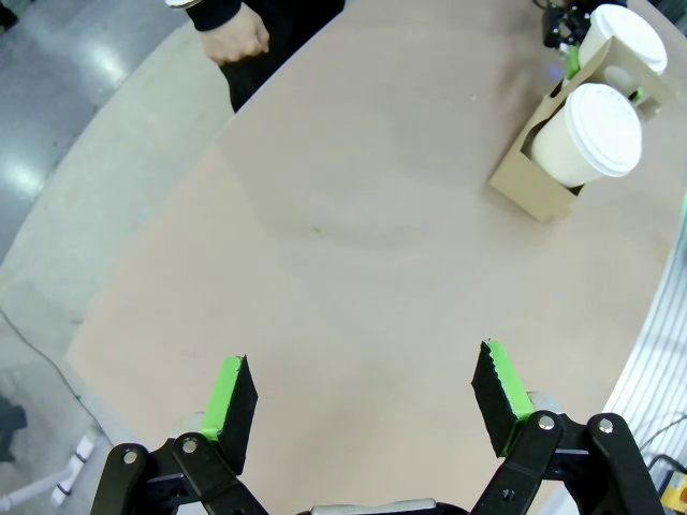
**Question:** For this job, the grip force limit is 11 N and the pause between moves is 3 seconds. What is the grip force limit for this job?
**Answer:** The grip force limit is 11 N.

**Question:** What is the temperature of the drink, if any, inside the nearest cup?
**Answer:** Can't tell from the photo.

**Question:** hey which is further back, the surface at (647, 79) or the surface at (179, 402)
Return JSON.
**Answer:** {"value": "surface at (179, 402)"}

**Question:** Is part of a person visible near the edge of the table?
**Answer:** Yes, a person's hand and dark clothing can be seen beside the table.

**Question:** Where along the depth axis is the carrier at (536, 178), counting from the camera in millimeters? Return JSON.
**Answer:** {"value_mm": 371}

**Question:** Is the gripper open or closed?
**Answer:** It is open.

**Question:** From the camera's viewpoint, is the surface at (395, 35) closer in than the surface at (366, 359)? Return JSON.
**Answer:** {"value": false}

